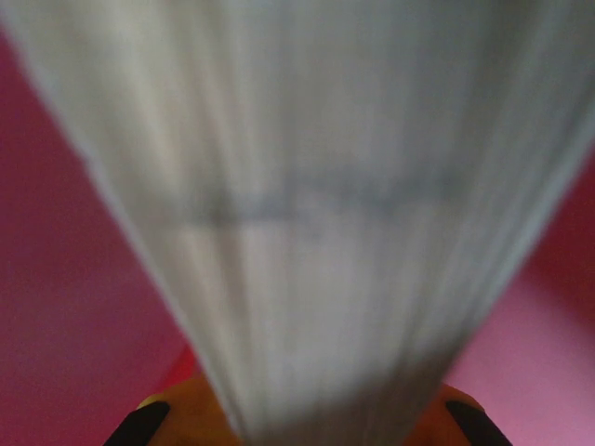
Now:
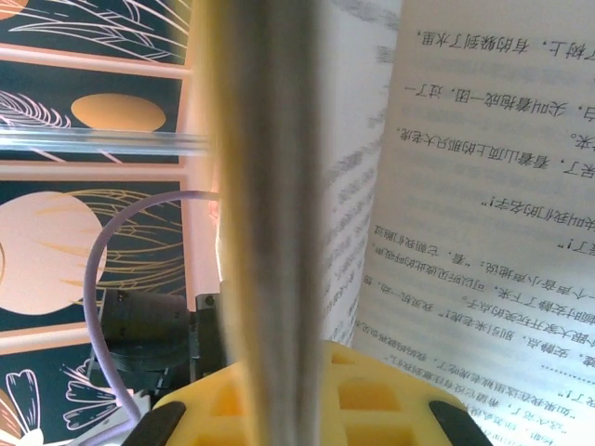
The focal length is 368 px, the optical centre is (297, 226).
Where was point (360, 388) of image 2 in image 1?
moved
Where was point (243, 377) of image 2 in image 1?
moved
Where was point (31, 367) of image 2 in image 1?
out of view
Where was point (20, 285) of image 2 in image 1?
out of view
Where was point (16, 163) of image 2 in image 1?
out of view
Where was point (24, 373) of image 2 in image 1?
out of view
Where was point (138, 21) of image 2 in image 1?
out of view
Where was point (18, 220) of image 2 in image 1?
out of view
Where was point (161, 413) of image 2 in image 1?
on the gripper
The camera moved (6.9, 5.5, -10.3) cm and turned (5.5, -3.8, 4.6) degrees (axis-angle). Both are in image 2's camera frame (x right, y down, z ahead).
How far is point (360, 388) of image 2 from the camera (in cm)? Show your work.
Same point in image 1: it moved, so can't triangulate
Depth: about 7.0 cm
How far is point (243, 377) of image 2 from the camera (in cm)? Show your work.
Same point in image 1: it moved, so can't triangulate
Depth: about 7.0 cm
